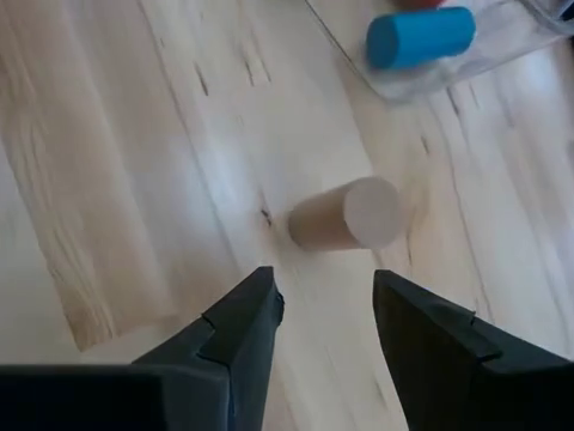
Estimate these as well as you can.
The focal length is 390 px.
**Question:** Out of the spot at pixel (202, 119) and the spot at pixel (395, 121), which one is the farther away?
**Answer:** That would be the spot at pixel (395, 121).

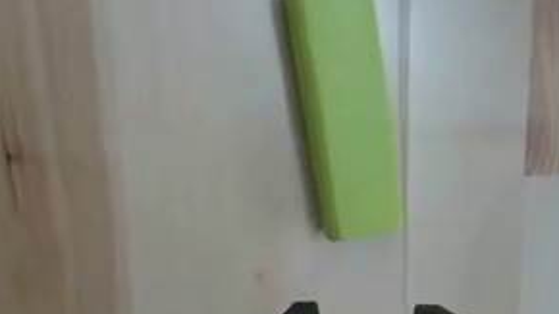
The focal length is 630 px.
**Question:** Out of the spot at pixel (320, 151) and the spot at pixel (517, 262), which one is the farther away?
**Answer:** That would be the spot at pixel (517, 262).

